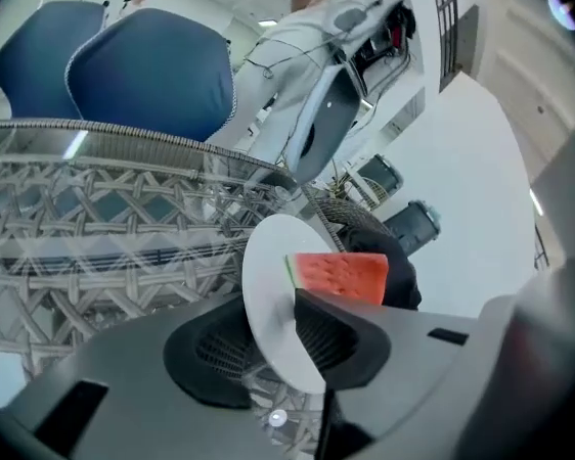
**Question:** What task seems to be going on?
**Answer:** A gripper is handling a white plate with a slice of watermelon by it, over a glass-topped woven table.

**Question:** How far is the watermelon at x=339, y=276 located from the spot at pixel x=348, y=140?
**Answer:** That's roughly 234.3 cm.

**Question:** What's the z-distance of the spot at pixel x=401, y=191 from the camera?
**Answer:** Roughly 219.4 cm from the viewpoint.

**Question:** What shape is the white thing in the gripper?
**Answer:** Round and flat

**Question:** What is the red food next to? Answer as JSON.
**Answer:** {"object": "watermelon slice", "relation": "next to", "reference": "white plate"}

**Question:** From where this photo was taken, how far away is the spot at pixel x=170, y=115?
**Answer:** Estimated at 24.0 cm.

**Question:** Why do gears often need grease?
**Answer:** Grease reduces friction and wear between the gear teeth as they turn.

